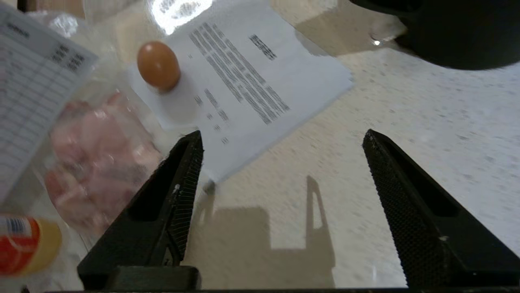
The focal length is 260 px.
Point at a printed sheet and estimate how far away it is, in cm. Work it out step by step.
Pixel: (260, 77)
Edges: (169, 129), (297, 33)
Size in pixels = √((297 − 169)² + (129 − 33)²) = 160 px
Actual size ≈ 16.3 cm
Distance from the camera = focal length × actual size / size in pixels = 260 × 16.3 / 160 = 26.5 cm
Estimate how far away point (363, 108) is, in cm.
22.6
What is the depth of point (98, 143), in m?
0.22
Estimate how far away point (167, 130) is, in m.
0.27
